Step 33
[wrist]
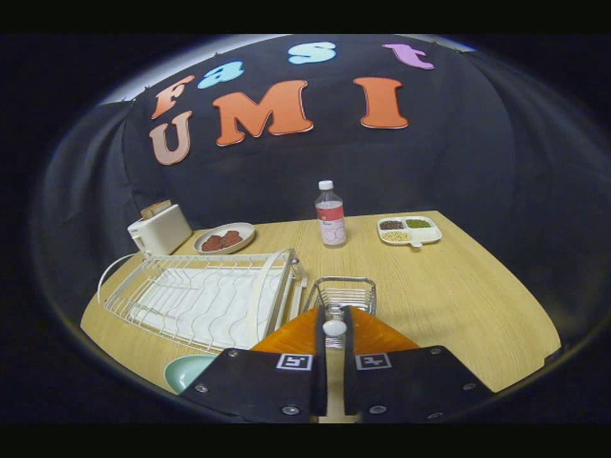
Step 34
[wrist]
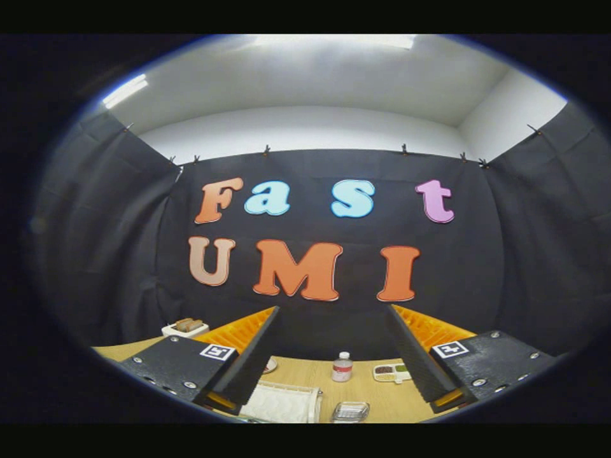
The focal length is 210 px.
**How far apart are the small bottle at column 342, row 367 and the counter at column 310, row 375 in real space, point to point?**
around 16.5 centimeters

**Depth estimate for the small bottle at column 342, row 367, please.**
around 54.8 centimeters

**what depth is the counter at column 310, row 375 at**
around 60.9 centimeters

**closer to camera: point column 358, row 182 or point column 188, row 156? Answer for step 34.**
point column 358, row 182

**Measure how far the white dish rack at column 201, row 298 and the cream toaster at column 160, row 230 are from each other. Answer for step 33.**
around 33.6 centimeters

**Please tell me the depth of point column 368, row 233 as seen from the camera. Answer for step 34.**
around 77.9 centimeters

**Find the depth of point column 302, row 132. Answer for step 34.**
around 139.6 centimeters

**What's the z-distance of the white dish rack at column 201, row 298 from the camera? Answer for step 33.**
around 37.1 centimeters

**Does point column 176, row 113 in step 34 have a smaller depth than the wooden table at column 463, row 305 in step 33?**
no

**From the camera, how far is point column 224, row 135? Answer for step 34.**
around 145.4 centimeters

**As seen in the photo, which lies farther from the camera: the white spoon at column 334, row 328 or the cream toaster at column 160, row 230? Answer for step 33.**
the cream toaster

